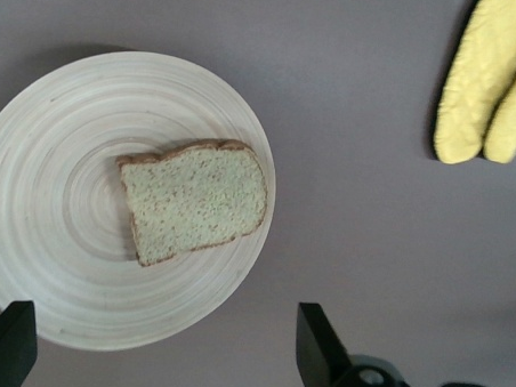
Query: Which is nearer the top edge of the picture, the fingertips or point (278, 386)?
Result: the fingertips
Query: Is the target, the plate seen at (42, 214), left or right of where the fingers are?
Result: left
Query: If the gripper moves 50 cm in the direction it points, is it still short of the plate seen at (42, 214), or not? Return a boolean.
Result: false
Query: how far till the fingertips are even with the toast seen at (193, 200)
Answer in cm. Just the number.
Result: 28.2
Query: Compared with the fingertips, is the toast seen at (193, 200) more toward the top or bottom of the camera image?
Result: top
